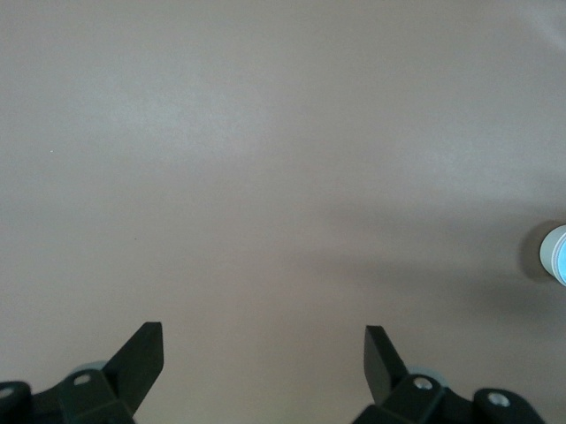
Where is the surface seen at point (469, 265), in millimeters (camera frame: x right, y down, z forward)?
(333, 90, 618)

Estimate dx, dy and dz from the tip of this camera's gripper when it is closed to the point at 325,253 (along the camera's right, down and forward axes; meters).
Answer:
(0.081, 0.005, 0.451)

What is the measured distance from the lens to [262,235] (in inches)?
24.07

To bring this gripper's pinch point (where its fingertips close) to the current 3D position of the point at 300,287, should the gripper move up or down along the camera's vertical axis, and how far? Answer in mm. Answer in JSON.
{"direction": "down", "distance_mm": 68}

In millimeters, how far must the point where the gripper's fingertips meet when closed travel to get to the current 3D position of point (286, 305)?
476

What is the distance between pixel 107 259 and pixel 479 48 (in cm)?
74.2

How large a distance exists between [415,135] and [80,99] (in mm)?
575

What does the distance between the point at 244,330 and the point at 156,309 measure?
168mm

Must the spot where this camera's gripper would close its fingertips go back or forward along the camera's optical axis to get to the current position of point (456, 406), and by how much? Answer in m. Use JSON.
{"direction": "back", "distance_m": 0.062}

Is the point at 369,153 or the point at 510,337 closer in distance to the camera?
the point at 369,153

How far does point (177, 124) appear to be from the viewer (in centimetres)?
58.5

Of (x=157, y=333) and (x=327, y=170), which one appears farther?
(x=327, y=170)

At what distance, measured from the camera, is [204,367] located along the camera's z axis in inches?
25.48

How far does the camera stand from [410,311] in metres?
0.63

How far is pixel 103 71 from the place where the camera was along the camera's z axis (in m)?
0.57

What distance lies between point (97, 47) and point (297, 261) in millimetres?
498

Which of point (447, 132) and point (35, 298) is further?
point (35, 298)

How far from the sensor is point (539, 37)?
0.56 meters

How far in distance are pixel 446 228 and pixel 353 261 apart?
17.5cm

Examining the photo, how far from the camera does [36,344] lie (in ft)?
2.10

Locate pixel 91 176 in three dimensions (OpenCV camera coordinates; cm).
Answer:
(-34.1, -7.0, 59.7)

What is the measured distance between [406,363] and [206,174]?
20.05 inches

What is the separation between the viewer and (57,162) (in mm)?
594

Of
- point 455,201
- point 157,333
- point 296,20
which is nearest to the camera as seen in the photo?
point 157,333

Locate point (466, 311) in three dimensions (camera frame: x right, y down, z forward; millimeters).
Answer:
(334, 177, 630)

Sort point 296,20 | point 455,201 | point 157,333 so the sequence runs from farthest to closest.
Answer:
1. point 455,201
2. point 296,20
3. point 157,333

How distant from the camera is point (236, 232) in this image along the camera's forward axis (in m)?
0.61
